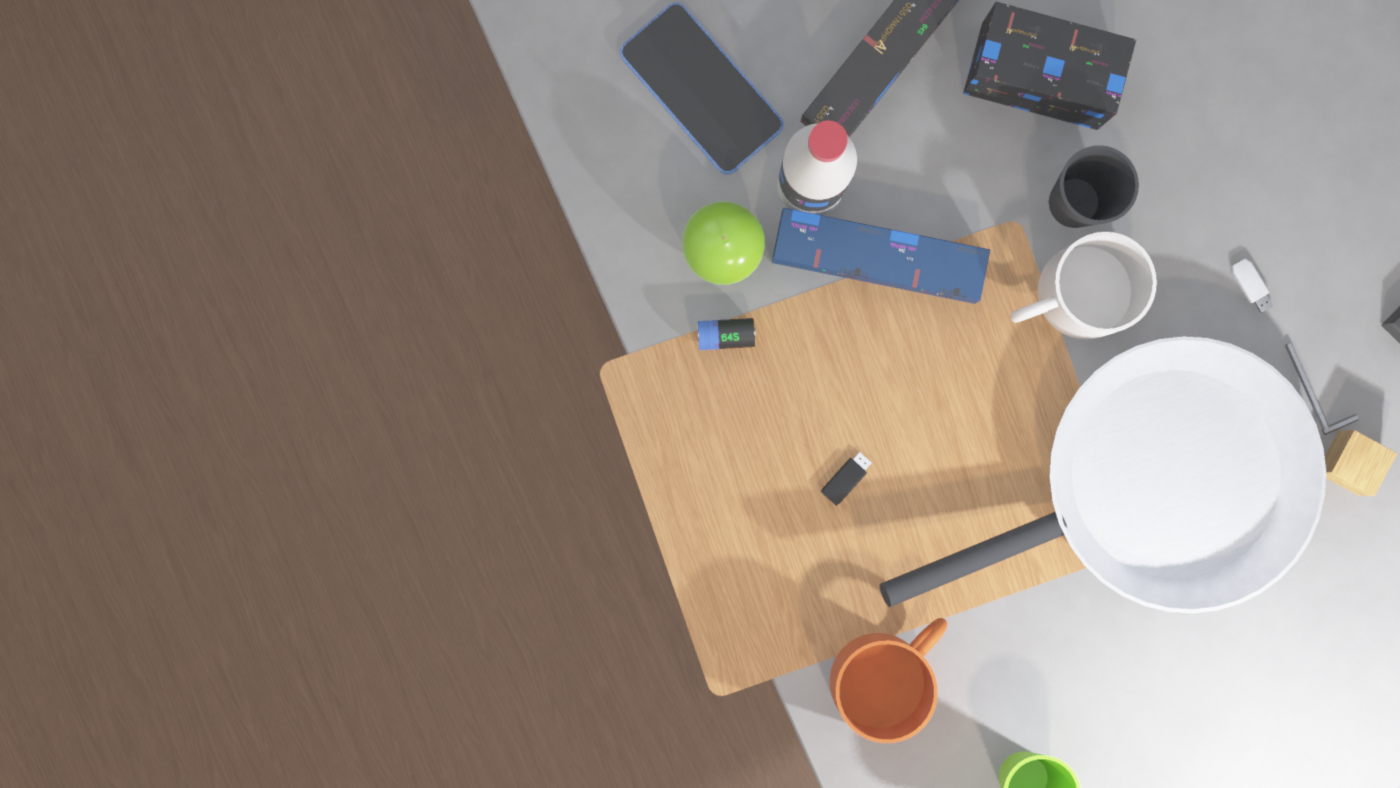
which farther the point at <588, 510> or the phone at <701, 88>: the point at <588, 510>
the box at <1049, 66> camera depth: 1.6 m
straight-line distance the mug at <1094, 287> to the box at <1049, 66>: 0.2 m
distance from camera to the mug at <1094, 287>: 1.7 m
